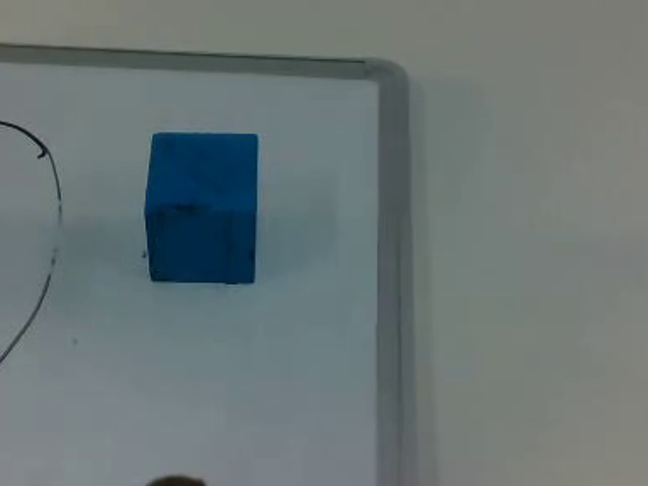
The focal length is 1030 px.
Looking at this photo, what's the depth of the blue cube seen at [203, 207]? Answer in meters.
The range from the camera to the blue cube seen at [203, 207] is 0.436 meters.
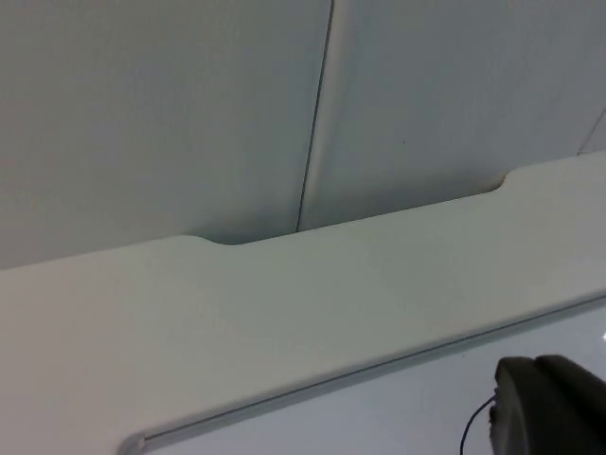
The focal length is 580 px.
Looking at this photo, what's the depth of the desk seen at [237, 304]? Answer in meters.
The range from the camera to the desk seen at [237, 304] is 0.562 meters.
